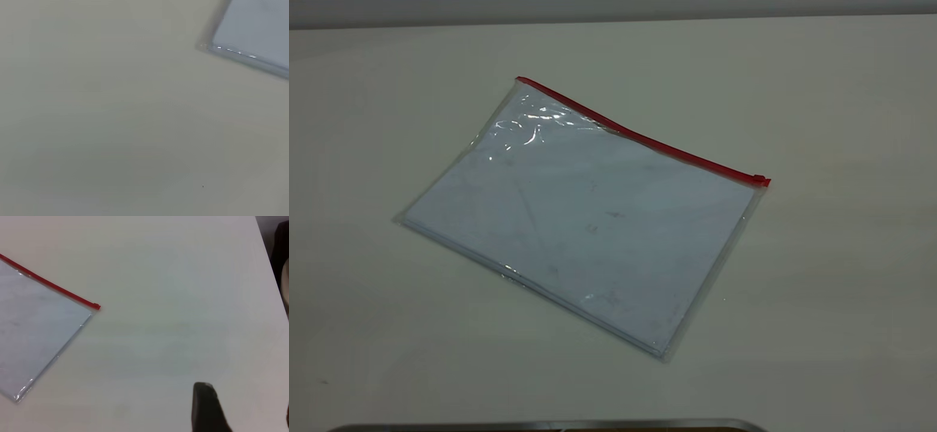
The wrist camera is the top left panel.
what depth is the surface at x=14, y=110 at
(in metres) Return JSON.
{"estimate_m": 0.522}
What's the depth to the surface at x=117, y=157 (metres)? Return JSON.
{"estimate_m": 0.508}
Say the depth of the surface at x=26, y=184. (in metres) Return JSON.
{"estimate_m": 0.492}
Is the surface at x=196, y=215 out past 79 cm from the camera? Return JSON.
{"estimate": false}
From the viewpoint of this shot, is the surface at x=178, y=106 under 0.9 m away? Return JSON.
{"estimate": true}
